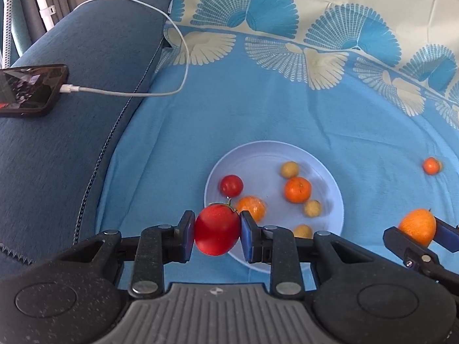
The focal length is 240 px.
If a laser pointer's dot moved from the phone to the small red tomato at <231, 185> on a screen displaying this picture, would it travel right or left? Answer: right
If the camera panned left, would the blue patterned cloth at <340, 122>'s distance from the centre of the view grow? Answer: yes
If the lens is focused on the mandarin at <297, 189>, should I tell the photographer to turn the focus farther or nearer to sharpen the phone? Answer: nearer
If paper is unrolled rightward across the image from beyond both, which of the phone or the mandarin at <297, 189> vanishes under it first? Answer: the phone
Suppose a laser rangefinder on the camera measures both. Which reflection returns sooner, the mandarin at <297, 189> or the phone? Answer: the phone
